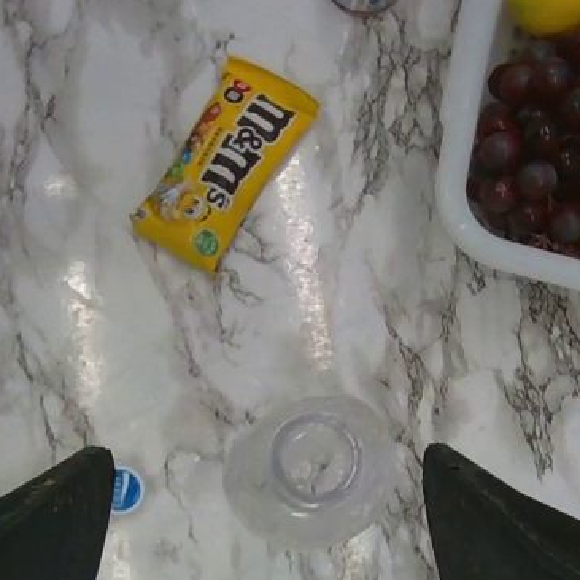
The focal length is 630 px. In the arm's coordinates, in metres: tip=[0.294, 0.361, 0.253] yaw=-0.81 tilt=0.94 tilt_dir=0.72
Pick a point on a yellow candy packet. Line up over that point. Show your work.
Yellow candy packet: at (251, 121)
Spot straight below the gripper: (260, 437)
Gap right in the image ~ -0.003 m
Gap up in the image ~ 0.189 m
Image right, in the arm's axes = (cos(yaw), sin(yaw)) = (cos(-0.81), sin(-0.81)) = (0.689, -0.724)
Image up, in the arm's axes = (-sin(yaw), cos(yaw)) = (0.724, 0.689)
Move = gap right * image right + gap up * image up = -0.003 * (0.689, -0.724) + 0.189 * (0.724, 0.689) = (0.135, 0.132) m
Goal = tip + move = (0.294, 0.361) + (0.135, 0.132) = (0.429, 0.493) m
Length of the move = sqrt(0.135**2 + 0.132**2) = 0.189 m
Lined up before the move (within 0.02 m)? 0.189 >= 0.02, so no
